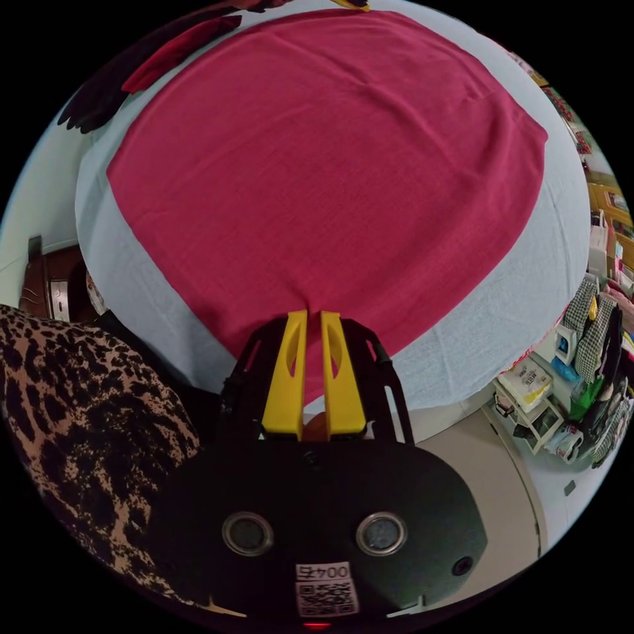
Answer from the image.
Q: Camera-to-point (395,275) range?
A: 7.6 inches
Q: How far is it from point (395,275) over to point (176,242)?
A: 11.3 inches
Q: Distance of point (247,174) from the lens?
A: 6.3 inches
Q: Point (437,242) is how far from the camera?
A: 6.7 inches
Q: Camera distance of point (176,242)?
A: 7.7 inches
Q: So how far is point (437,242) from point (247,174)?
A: 9.0 inches
